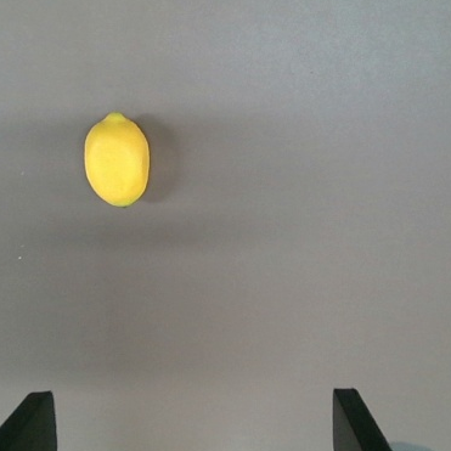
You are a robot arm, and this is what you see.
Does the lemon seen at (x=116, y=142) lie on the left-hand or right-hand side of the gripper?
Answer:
Left
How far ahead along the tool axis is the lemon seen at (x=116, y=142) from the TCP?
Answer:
288 mm
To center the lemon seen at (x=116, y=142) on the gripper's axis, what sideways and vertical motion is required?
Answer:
Left: 88 mm and up: 105 mm
